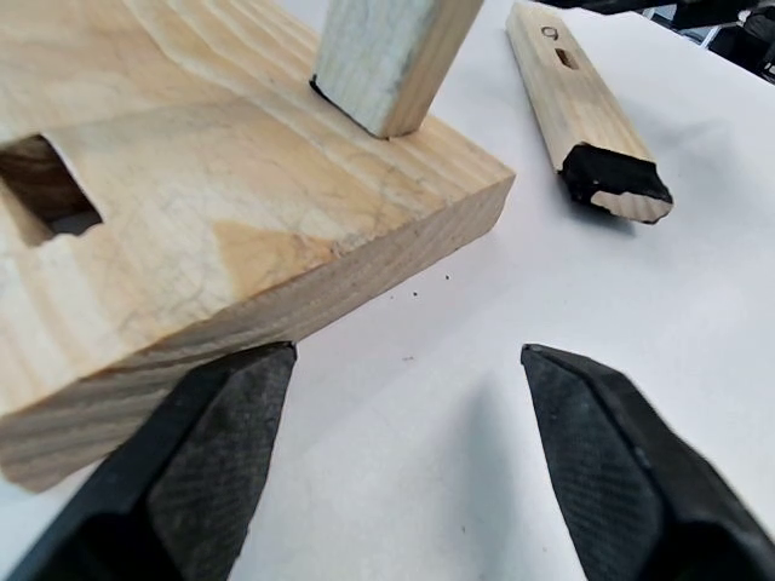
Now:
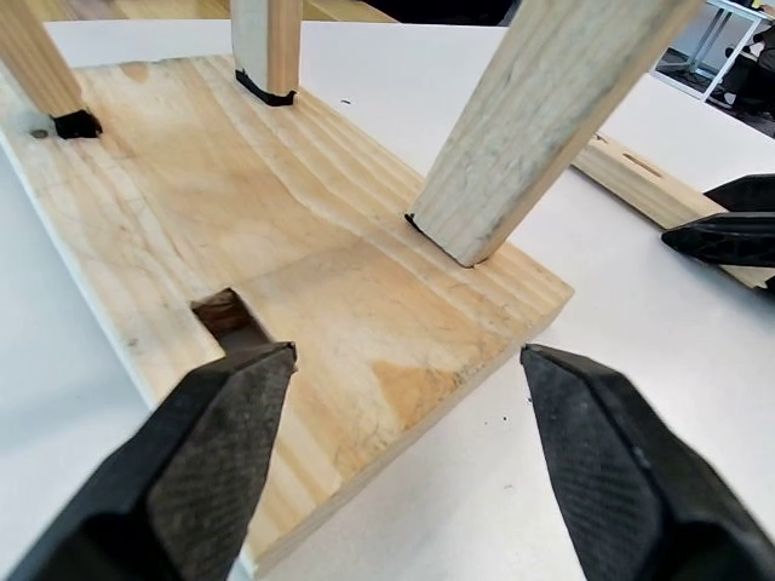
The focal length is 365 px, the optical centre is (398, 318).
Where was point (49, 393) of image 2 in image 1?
out of view
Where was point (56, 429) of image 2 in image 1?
out of view
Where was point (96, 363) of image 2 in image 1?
out of view
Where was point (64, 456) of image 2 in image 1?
out of view
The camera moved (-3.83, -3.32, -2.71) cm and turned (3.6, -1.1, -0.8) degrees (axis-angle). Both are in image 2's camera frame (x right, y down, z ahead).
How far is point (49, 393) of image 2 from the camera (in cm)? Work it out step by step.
Match in image 1: out of view, so can't triangulate
Estimated depth ≈ 10.9 cm
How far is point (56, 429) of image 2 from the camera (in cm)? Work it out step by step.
Match in image 1: out of view, so can't triangulate
Estimated depth ≈ 10.5 cm
